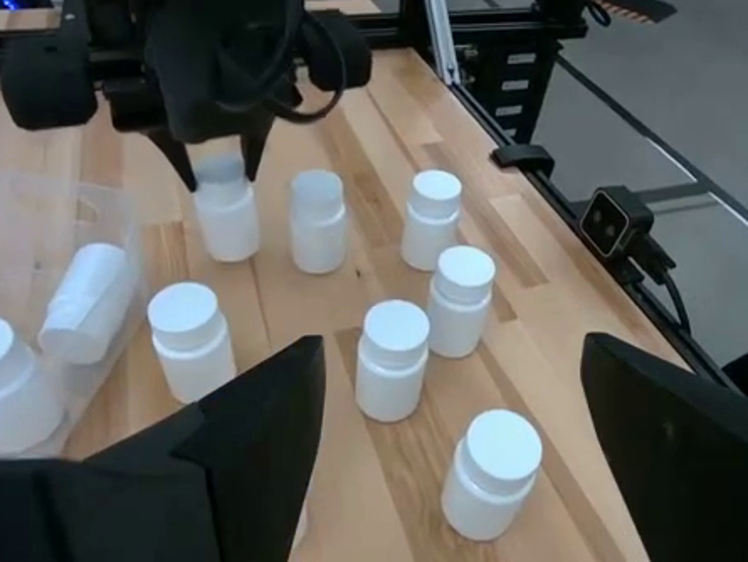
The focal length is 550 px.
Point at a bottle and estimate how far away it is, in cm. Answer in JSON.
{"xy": [498, 450], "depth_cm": 24.9}
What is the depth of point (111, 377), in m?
0.34
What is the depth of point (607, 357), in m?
0.10
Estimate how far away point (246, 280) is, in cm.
40.4
